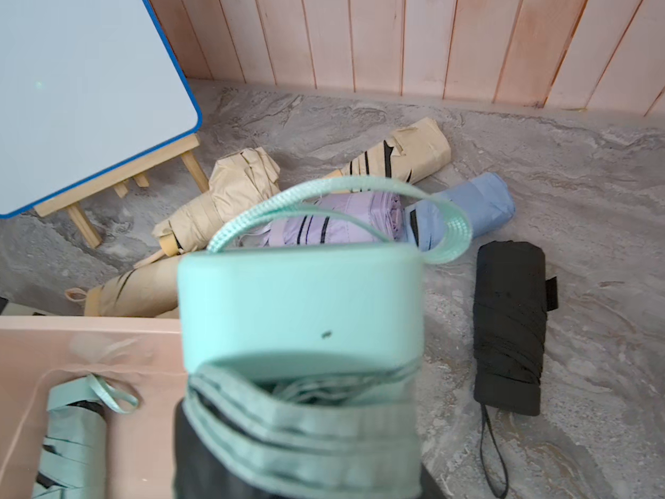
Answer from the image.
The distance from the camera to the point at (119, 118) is 43.2 cm.
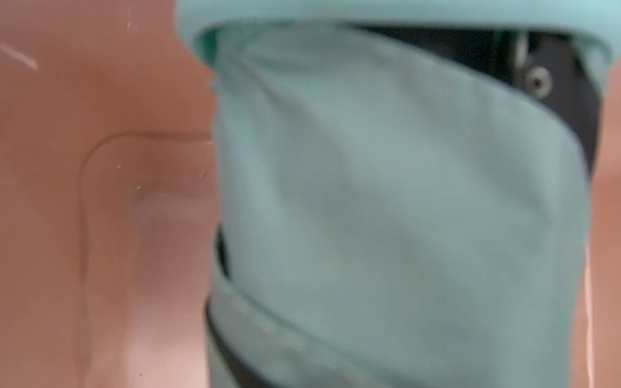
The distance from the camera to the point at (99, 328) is 21.0 cm.
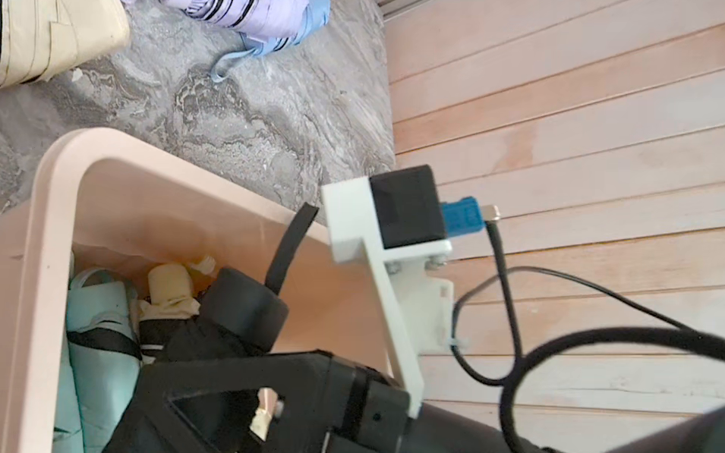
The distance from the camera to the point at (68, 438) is 24.6 cm.
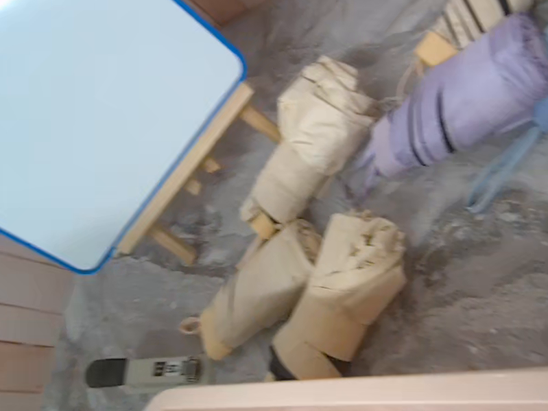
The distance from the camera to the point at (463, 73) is 33.4 cm.
